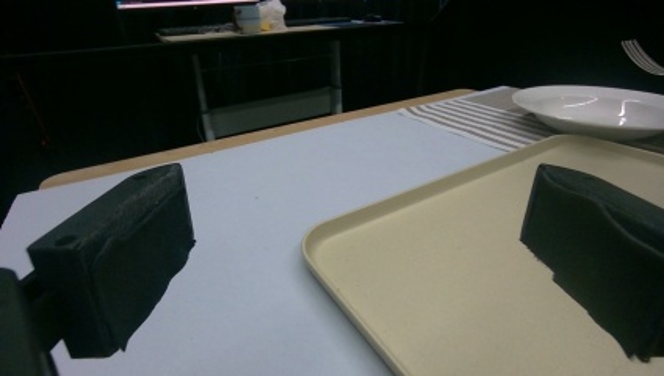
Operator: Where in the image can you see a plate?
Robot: <595, 110>
